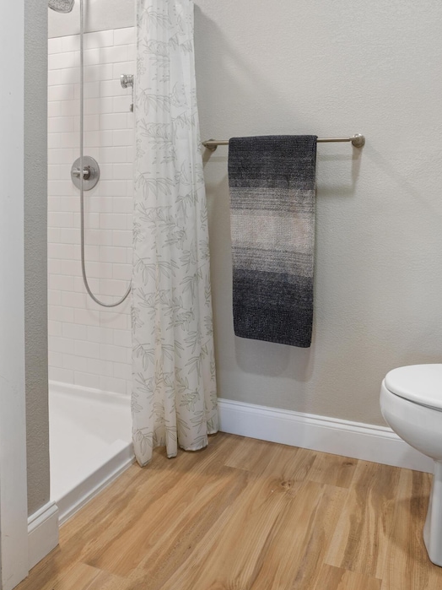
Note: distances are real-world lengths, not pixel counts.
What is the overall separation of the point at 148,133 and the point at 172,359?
0.83 meters

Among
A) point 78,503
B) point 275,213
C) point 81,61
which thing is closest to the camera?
point 78,503

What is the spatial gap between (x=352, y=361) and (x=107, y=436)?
1033mm

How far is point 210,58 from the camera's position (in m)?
2.13

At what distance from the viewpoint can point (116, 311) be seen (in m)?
2.44

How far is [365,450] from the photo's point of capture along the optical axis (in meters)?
2.05

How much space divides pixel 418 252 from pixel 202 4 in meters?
1.32

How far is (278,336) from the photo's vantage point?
2.04 m

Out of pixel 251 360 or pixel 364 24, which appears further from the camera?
pixel 251 360

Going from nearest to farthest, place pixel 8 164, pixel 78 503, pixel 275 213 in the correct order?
pixel 8 164, pixel 78 503, pixel 275 213

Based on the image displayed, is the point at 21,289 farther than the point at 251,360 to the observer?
No

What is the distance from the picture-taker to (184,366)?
2.01 metres

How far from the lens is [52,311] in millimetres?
2601

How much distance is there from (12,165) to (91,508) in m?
1.10

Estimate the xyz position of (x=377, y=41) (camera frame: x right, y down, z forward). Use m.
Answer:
(0.56, -0.91, 1.86)

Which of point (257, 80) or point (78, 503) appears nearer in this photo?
point (78, 503)

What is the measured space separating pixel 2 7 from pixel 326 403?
171cm

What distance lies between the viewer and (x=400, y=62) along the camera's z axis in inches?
72.4

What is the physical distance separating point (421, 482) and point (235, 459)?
2.25ft

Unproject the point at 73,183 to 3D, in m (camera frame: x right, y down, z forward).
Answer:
(-0.70, -0.53, 2.46)

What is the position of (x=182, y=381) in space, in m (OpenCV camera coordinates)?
(-0.15, 0.34, 2.03)

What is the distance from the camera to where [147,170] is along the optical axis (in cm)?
186

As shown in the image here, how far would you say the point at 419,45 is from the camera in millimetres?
1808
